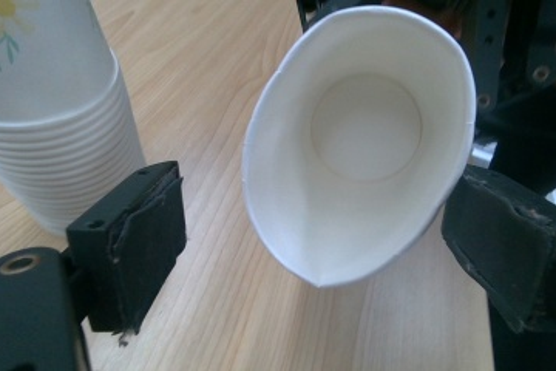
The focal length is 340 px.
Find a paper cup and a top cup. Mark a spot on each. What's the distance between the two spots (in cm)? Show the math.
Paper cup: at (360, 133), depth ≈ 12.7 cm
Top cup: at (39, 59), depth ≈ 12.0 cm
Offset across the image ≈ 12.0 cm
Depth offset = 12.7 − 12.0 = 0.7 cm
Total distance = √(offset across the image² + depth offset²) = √(12.0² + 0.7²) = 12.0 cm
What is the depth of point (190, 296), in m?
0.201
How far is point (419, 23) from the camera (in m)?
0.087
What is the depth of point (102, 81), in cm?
14.8
